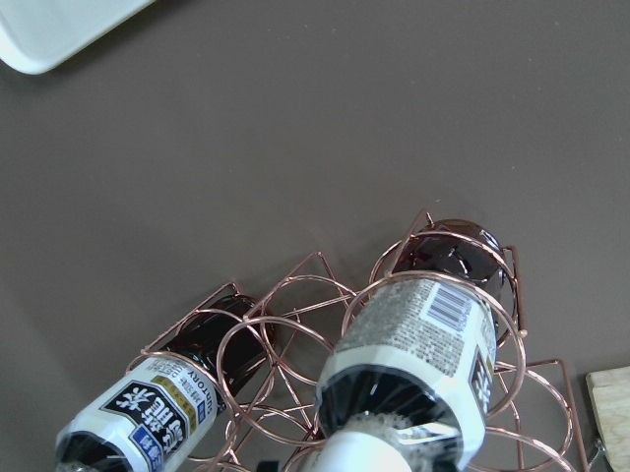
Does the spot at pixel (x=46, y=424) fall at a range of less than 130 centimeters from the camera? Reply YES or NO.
YES.
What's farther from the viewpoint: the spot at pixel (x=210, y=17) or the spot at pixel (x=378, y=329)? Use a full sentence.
Checking the spot at pixel (x=210, y=17) against the spot at pixel (x=378, y=329), the farther from the camera turns out to be the spot at pixel (x=210, y=17).
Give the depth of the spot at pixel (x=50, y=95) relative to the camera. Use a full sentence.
The range from the camera to the spot at pixel (x=50, y=95) is 35.5 centimeters.
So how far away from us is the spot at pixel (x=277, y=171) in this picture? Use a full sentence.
The spot at pixel (x=277, y=171) sits 34.0 centimeters from the camera.
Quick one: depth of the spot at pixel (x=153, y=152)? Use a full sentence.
The spot at pixel (x=153, y=152) has a depth from the camera of 35.6 centimeters.
